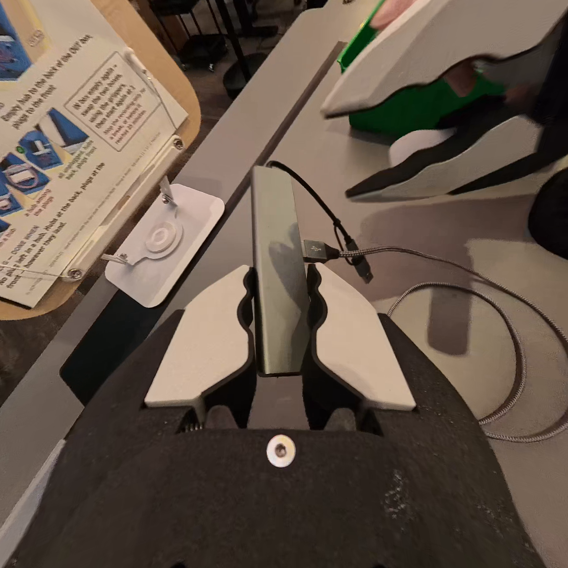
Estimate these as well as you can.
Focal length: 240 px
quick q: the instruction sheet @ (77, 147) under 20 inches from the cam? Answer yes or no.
yes
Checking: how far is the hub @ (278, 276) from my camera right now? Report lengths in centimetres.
roughly 12.8 centimetres
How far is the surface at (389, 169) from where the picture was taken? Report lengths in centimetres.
roughly 13.9 centimetres
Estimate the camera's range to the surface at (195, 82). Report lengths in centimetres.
roughly 199.8 centimetres
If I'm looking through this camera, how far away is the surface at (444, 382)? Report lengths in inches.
roughly 2.7 inches
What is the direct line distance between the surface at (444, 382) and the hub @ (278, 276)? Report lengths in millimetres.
roughly 84 millimetres
